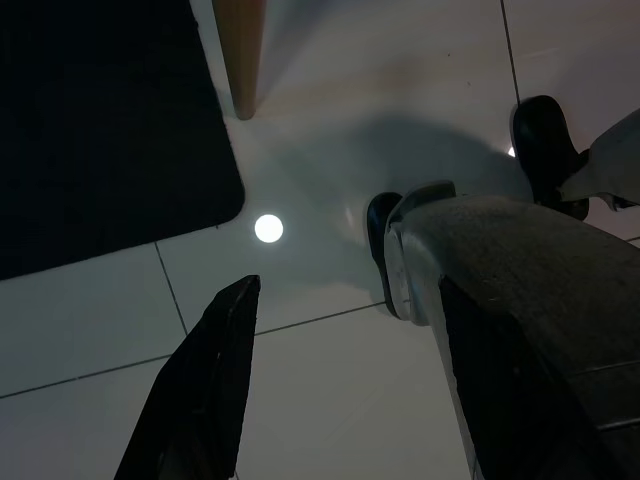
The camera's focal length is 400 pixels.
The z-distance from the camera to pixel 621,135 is 0.374 metres.
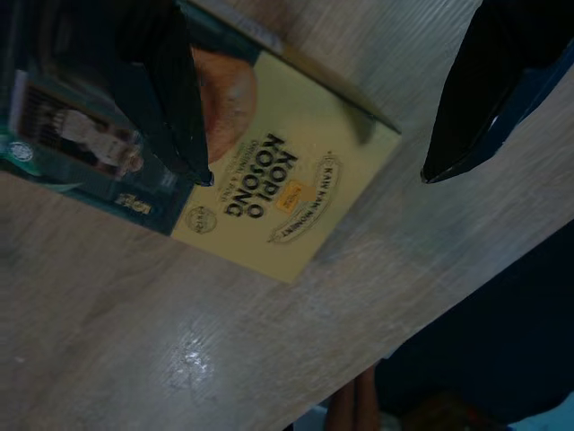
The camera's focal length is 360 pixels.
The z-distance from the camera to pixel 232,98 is 0.123 metres.
